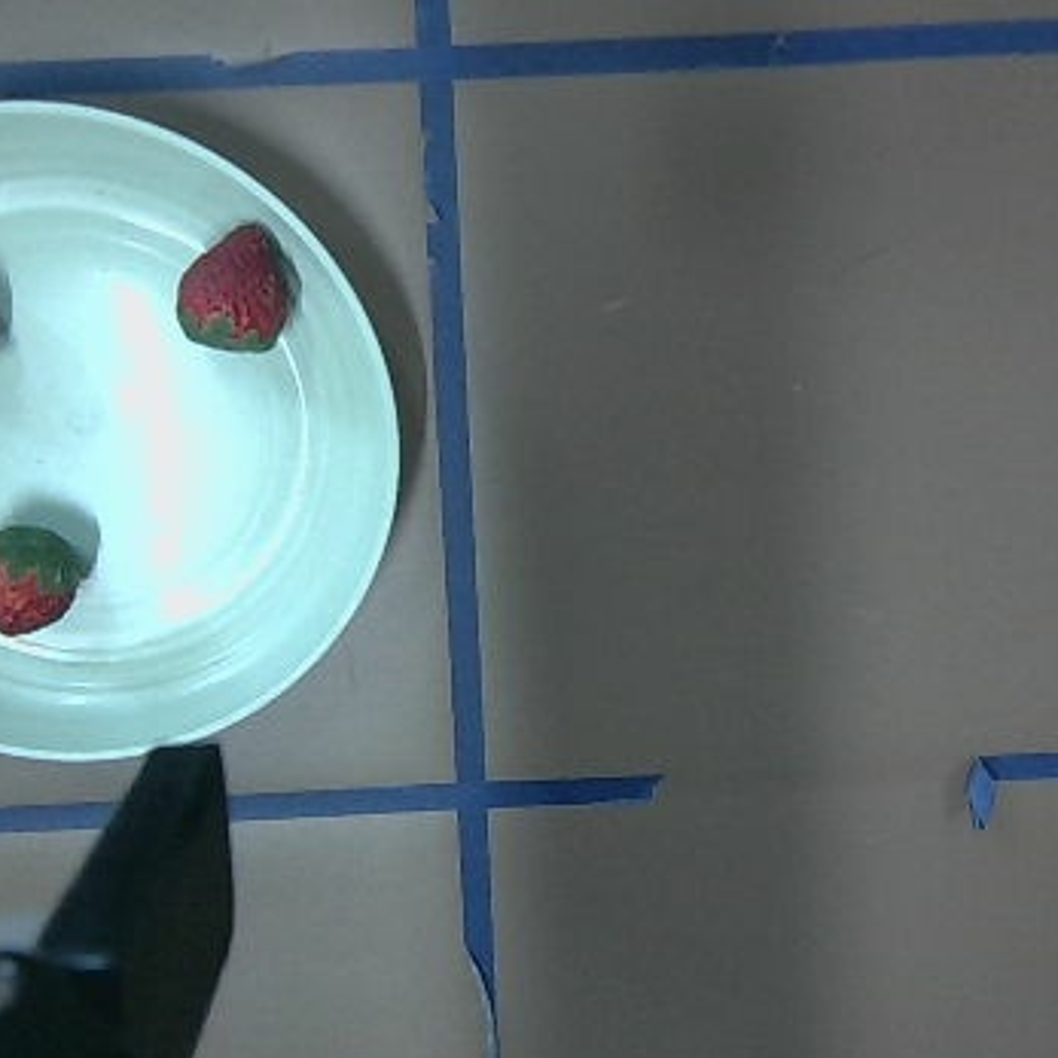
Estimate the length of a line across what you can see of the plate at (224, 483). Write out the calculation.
Real size ≈ 19.5 cm
Opposite edges: (51, 105), (51, 757)
Apparent size = 757 - 105 = 652 px
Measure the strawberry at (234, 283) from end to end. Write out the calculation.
Real size ≈ 3.4 cm
Opposite edges: (234, 230), (234, 349)
Apparent size = 349 - 230 = 119 px
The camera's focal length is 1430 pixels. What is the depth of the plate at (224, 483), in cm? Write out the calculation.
Distance from the camera = focal length · real size / apparent size = 1430 · 19.5 / 652 = 42.8 cm
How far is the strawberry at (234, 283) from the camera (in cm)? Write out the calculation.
Distance from the camera = focal length · real size / apparent size = 1430 · 3.4 / 119 = 40.9 cm
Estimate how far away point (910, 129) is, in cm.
41.9
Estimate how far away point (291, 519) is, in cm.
43.3
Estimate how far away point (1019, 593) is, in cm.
45.7
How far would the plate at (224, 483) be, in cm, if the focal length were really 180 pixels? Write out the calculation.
Distance from the camera = focal length · real size / apparent size = 180 · 19.5 / 652 = 5.4 cm
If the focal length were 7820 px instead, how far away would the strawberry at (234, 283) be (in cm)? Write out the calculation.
Distance from the camera = focal length · real size / apparent size = 7820 · 3.4 / 119 = 223.4 cm
